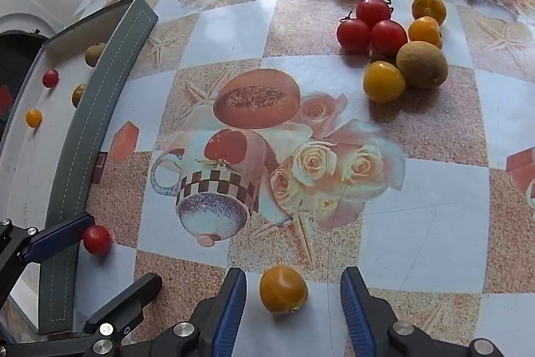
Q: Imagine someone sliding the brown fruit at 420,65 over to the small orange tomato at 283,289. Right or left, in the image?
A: left
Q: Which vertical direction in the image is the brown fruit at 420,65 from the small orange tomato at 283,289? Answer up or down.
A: up
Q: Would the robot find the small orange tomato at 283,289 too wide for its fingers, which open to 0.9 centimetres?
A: yep
